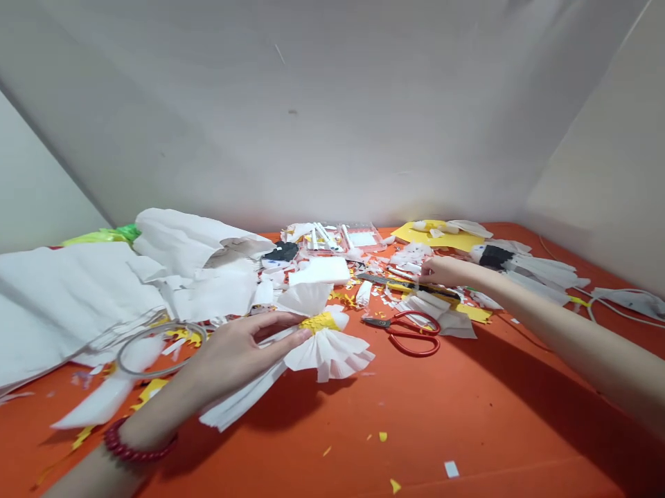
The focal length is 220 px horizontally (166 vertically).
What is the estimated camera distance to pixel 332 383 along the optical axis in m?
0.257

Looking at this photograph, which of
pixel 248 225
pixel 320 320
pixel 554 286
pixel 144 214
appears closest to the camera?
pixel 320 320

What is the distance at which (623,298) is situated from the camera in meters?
0.307

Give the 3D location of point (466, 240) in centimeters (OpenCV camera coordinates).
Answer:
(32.3, -2.7, 49.0)

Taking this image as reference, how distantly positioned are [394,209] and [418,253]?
23.0 cm

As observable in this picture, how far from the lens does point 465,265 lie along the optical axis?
0.284 metres

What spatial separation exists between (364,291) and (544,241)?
50.1cm

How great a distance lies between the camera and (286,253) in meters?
0.480

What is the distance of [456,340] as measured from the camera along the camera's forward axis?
0.945 ft

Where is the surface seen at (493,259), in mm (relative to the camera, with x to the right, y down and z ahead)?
(313, 28, 388)

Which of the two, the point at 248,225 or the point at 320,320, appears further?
the point at 248,225

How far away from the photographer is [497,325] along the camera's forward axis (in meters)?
0.301

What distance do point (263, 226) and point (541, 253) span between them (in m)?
0.692

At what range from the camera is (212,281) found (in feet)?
1.260

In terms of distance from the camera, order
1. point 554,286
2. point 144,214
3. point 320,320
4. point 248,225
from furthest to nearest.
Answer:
1. point 248,225
2. point 144,214
3. point 554,286
4. point 320,320

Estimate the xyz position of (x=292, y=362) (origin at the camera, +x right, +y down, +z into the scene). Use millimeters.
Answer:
(-35, 137, 204)

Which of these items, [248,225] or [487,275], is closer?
[487,275]

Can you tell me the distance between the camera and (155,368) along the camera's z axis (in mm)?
300

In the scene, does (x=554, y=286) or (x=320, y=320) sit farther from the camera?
(x=554, y=286)

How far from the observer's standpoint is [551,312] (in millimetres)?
205

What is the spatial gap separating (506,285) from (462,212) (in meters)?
0.435

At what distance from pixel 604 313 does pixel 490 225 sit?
34.9cm

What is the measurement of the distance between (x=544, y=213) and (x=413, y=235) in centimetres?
33.4
